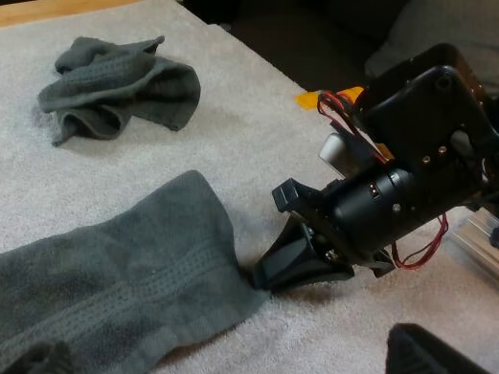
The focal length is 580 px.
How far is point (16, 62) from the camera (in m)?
0.648
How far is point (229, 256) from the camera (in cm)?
51.0
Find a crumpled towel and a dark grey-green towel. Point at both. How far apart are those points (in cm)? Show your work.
Crumpled towel: at (121, 84), depth ≈ 59.9 cm
Dark grey-green towel: at (98, 295), depth ≈ 45.9 cm
Offset in the image plane ≈ 20.0 cm
Depth offset = 59.9 − 45.9 = 14.0 cm
Straight-line distance = √(offset in the image plane² + depth offset²) = √(20.0² + 14.0²) = 24.4 cm
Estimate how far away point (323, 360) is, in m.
0.472
